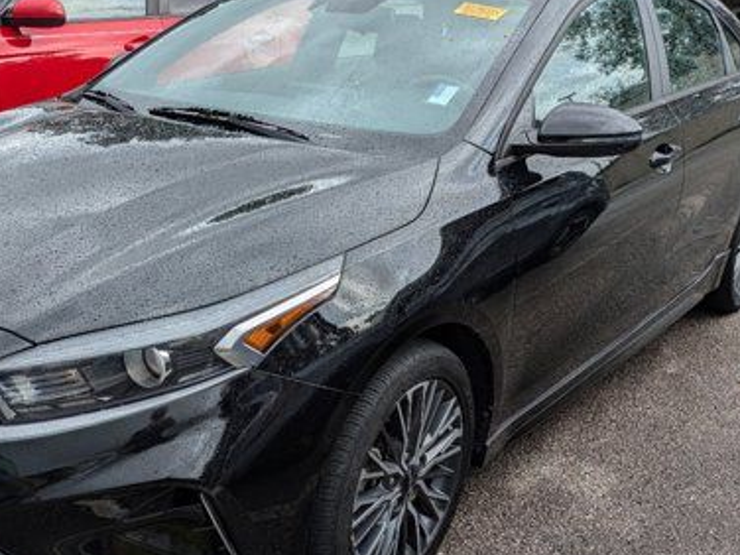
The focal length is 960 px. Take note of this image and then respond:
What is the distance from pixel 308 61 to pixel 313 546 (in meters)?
1.66

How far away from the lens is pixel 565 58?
3.08 m

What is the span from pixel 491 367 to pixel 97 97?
168cm

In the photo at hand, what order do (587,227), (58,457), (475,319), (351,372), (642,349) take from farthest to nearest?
(642,349) → (587,227) → (475,319) → (351,372) → (58,457)

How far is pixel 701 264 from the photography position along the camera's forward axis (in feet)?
13.3

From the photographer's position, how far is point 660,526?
3.00 metres

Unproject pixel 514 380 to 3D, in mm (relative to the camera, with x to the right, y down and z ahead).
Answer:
(420, 303, 2854)

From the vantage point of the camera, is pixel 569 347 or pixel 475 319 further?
pixel 569 347

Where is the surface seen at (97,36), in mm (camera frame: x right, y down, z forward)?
(-1538, -1362, 5328)

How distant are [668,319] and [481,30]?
1.50 metres

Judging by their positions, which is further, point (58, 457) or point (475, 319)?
point (475, 319)

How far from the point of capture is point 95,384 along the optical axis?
1.85 meters

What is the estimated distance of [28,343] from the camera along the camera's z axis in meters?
1.86

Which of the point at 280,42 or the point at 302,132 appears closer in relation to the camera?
the point at 302,132

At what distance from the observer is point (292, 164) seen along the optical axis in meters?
2.56

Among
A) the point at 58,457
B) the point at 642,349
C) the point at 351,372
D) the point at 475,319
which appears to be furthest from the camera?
the point at 642,349

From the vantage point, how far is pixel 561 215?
113 inches

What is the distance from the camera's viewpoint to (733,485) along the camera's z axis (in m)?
3.26

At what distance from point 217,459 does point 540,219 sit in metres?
1.31

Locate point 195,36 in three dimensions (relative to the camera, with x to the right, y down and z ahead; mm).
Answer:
(-652, -902, 3561)

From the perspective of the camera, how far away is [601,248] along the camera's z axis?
3110 mm

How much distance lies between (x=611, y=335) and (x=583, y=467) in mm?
462

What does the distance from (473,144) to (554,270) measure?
469mm
